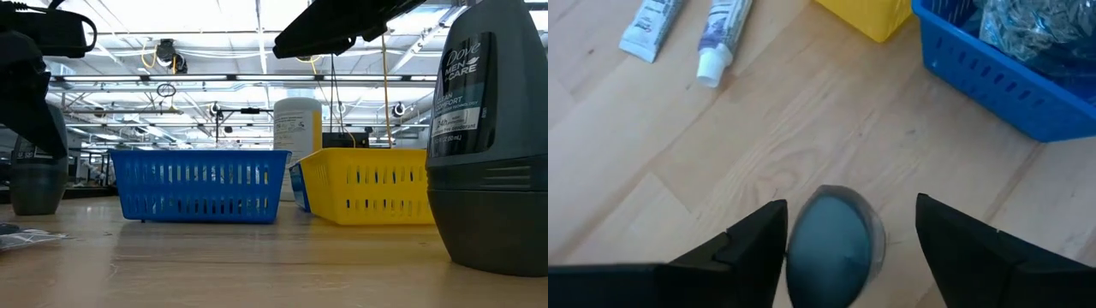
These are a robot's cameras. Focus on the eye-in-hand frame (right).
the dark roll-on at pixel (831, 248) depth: 80 mm.
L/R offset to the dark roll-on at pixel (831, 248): Left: 8 mm.
